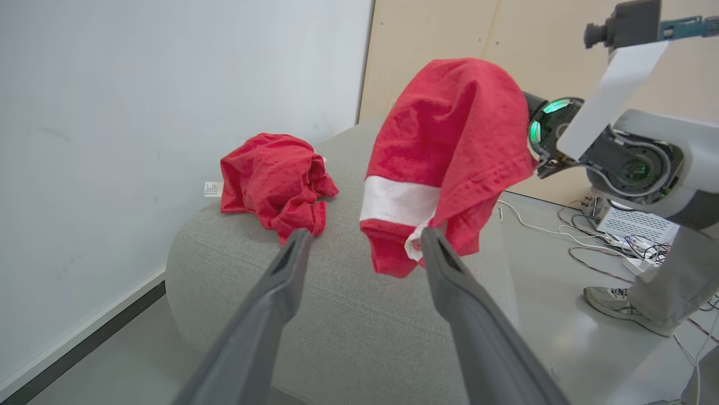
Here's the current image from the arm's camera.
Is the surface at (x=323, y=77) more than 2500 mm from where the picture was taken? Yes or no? no
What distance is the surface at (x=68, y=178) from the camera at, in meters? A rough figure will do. About 0.43 m.
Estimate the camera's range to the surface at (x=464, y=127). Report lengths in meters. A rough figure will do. The surface at (x=464, y=127) sits about 0.20 m away.
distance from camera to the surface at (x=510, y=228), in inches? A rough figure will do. That's 49 in.
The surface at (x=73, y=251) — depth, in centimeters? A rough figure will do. The surface at (x=73, y=251) sits about 47 cm away.
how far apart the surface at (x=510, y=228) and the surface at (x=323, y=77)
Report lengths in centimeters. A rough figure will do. About 107 cm.
